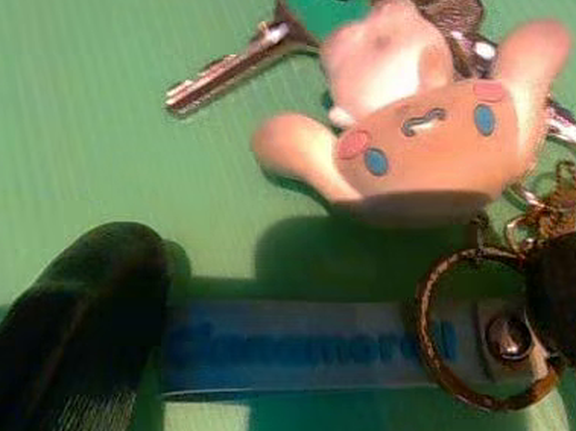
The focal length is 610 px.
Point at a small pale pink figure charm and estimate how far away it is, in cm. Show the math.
Pixel: (426, 155)
Opposite edges: (268, 121), (548, 123)
Apparent size = √((548 − 268)² + (123 − 121)²) = 280 px
Real size ≈ 4.6 cm
Distance = focal length × real size ÷ apparent size = 610 × 4.6 ÷ 280 = 10.0 cm
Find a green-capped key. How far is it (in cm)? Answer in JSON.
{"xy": [309, 12], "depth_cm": 12.1}
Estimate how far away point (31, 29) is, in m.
0.13
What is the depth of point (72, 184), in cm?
11.7
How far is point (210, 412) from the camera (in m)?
0.10
